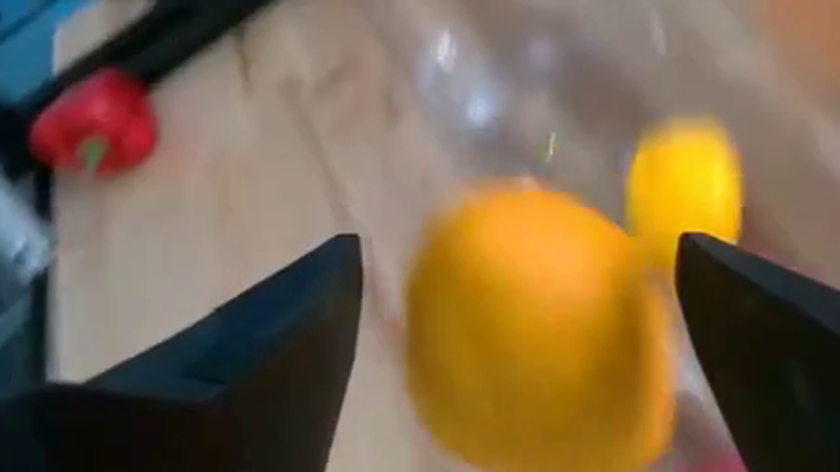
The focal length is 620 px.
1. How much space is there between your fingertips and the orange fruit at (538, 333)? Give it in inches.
0.5 in.
